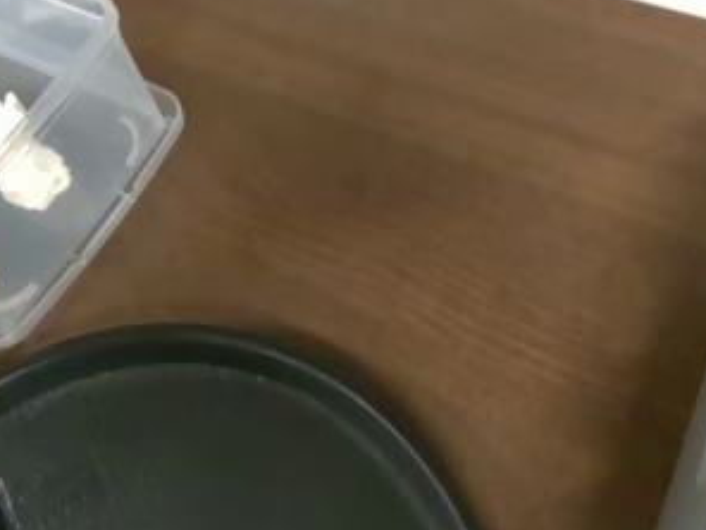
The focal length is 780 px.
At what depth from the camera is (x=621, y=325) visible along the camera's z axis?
0.385 metres

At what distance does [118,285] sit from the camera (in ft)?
1.493

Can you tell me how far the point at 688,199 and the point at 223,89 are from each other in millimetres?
294

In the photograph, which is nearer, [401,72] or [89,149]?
[89,149]

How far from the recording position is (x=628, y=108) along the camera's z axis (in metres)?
0.440

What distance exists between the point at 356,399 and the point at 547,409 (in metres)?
0.093

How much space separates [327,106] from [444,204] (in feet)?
0.345

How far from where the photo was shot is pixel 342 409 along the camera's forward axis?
1.260ft

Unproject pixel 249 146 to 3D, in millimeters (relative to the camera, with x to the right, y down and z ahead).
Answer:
(-64, -73, 482)

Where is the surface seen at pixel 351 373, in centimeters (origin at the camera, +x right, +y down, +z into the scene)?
(0.0, 5.6, 40.2)

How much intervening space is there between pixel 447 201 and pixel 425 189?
0.015 metres

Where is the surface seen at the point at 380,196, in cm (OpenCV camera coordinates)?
(1.6, -3.9, 44.7)

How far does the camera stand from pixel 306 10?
0.525 metres

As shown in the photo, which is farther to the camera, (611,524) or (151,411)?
(151,411)

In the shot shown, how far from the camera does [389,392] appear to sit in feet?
1.292

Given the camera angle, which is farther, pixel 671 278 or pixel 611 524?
pixel 671 278

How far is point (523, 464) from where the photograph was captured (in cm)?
36.5

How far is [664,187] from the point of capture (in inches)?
16.24

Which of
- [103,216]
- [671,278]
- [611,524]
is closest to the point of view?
[611,524]

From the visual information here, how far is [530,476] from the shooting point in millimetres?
363

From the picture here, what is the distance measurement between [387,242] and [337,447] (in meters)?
0.116

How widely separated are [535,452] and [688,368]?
3.32 inches

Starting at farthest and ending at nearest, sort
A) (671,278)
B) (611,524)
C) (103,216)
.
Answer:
(103,216) > (671,278) > (611,524)
